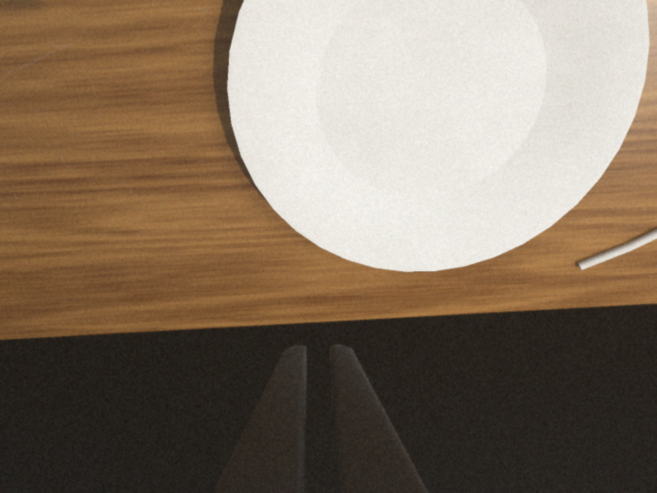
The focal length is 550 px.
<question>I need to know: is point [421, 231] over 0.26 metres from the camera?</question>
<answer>yes</answer>
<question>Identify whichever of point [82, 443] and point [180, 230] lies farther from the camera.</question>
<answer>point [82, 443]</answer>
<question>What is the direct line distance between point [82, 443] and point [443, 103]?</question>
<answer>0.694 metres</answer>
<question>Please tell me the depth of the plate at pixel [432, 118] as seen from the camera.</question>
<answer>0.359 metres</answer>
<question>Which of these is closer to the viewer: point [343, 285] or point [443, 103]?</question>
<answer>point [443, 103]</answer>
